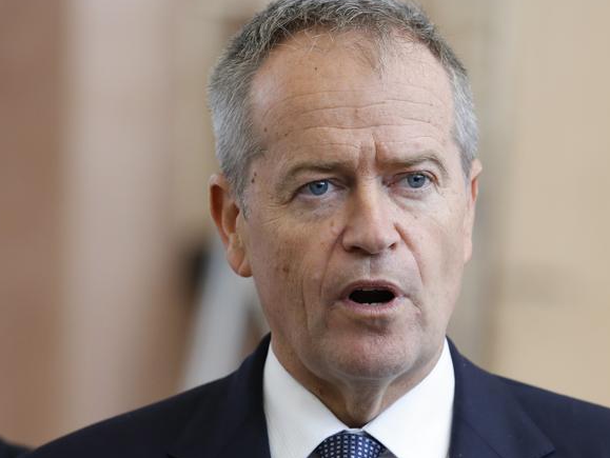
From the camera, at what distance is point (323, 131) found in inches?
259

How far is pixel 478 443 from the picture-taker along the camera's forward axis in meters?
6.66

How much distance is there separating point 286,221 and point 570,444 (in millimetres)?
744

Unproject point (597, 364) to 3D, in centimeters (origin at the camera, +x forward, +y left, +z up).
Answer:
(1521, -136, -63)

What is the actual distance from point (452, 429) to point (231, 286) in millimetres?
8972

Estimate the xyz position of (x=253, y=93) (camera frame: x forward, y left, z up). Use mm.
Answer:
(6965, 110, 290)

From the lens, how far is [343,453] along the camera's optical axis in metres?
6.62

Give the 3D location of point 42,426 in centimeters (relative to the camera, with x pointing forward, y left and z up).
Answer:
(1496, 120, -91)

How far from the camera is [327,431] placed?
6.73 metres

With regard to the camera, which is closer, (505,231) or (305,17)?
(305,17)

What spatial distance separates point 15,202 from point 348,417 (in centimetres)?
832

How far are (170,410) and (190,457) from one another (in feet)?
1.06

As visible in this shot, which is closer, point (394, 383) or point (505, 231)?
point (394, 383)

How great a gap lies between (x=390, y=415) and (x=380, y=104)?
0.64m

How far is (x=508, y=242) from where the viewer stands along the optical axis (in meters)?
15.6

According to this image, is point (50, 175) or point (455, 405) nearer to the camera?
point (455, 405)

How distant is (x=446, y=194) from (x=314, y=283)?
1.16 feet

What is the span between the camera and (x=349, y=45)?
6719 mm

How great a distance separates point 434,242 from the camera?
6591mm

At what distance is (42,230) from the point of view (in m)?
15.0

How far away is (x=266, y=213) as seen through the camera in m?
6.85
